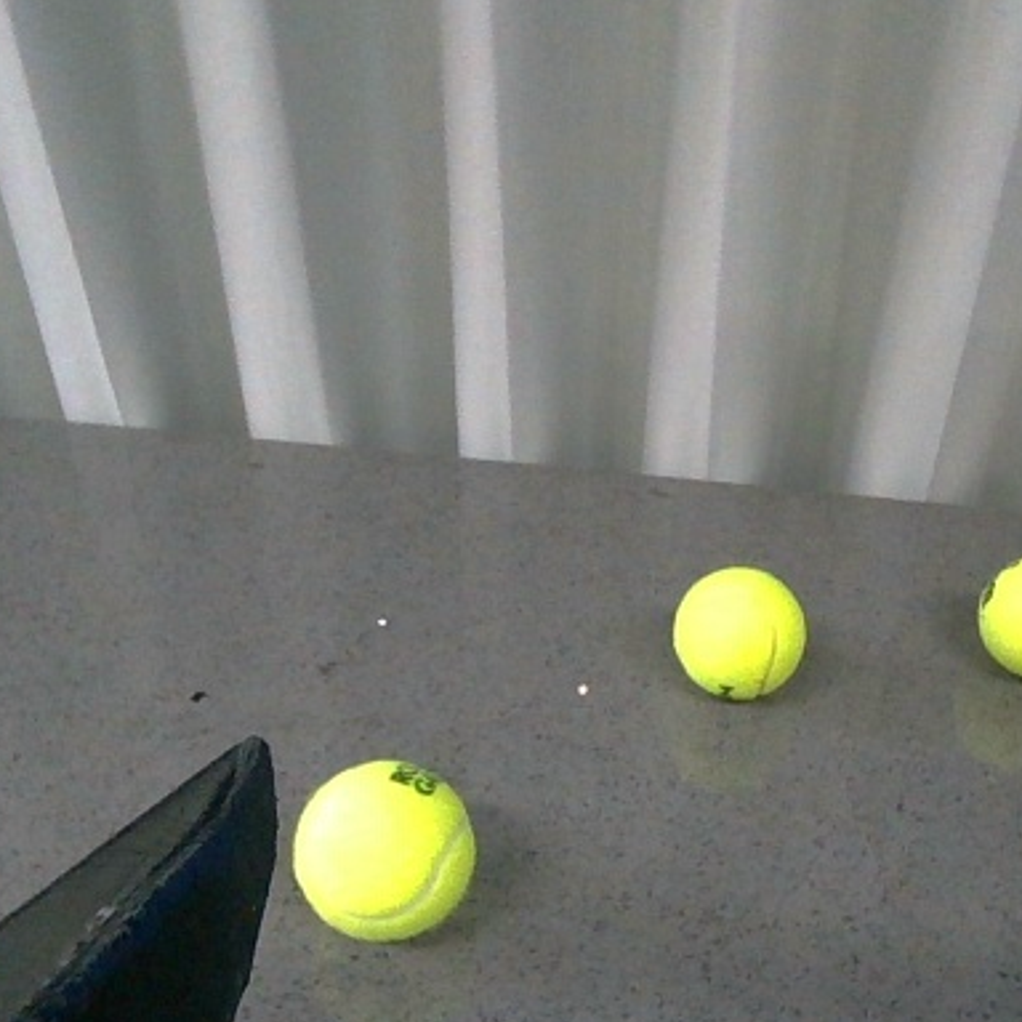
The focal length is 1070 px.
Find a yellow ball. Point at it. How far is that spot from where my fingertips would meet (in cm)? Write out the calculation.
Where the fingertips would meet: at (695, 788), depth ≈ 10.2 cm
Yellow ball: at (381, 855), depth ≈ 37.2 cm
Forward = object depth − fingertip depth = 37.2 − 10.2 = 27.0 cm
Right of the fingertips ≈ -8.6 cm
Down from the fingertips ≈ 8.1 cm
Distance = √(forward² + right² + down²) = √(27.0² + (-8.6)² + 8.1²) = 29.5 cm
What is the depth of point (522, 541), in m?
0.667
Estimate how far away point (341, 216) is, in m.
0.683
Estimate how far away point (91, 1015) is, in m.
0.070
